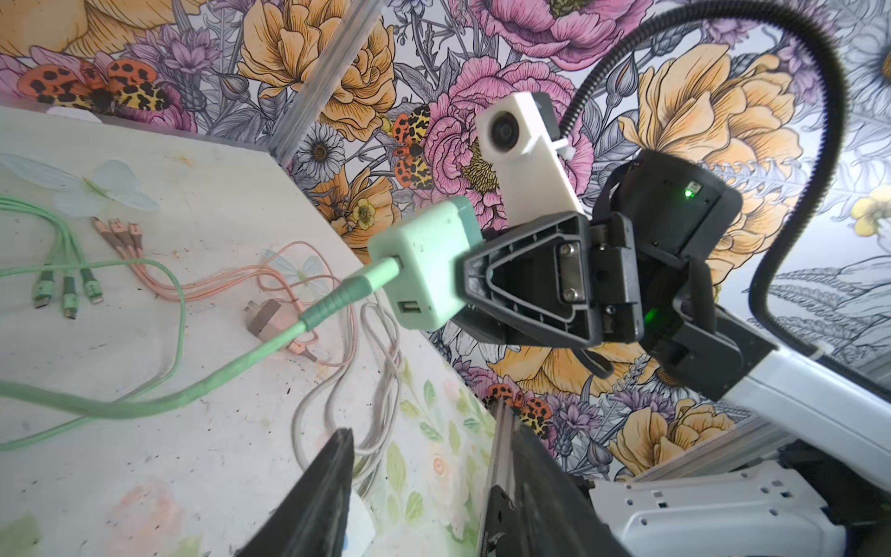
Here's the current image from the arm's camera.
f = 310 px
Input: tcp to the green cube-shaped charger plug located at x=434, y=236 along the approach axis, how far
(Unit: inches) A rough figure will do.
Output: 2
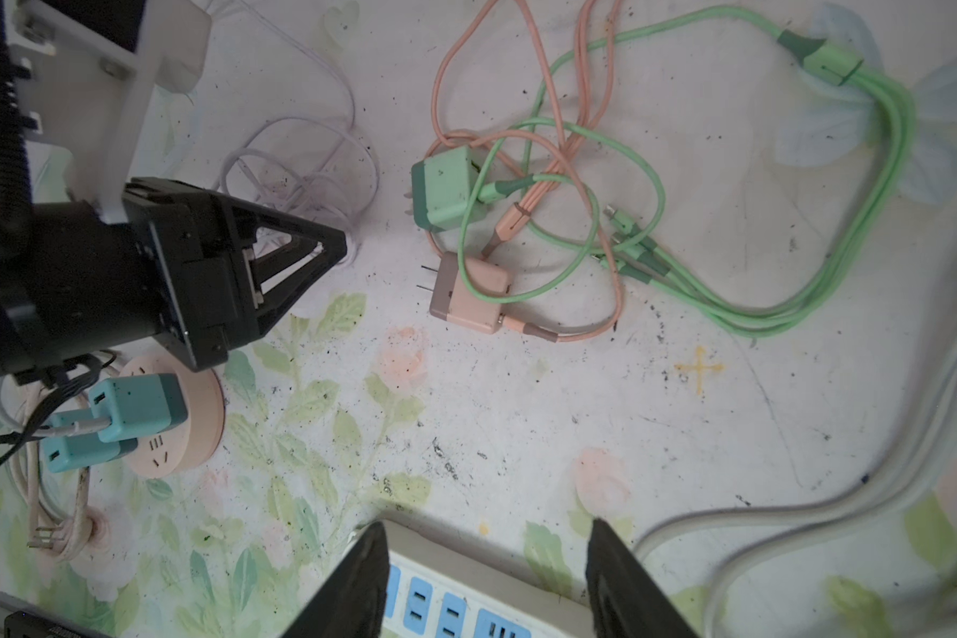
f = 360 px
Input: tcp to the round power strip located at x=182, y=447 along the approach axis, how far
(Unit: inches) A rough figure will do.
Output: 6
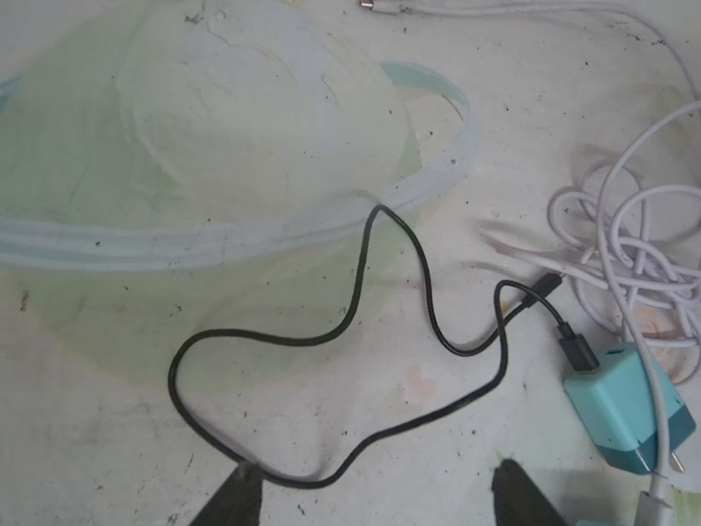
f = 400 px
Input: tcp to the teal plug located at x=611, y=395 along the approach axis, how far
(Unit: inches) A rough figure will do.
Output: 3
